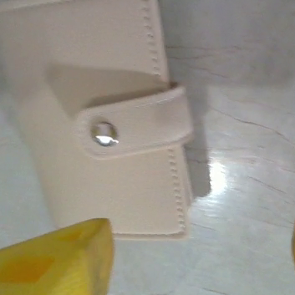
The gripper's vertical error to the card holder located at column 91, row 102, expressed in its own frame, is 0.7 inches up.
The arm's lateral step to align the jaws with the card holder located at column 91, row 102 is 1.7 inches to the left.
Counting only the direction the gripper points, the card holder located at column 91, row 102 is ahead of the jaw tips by 1.9 inches.
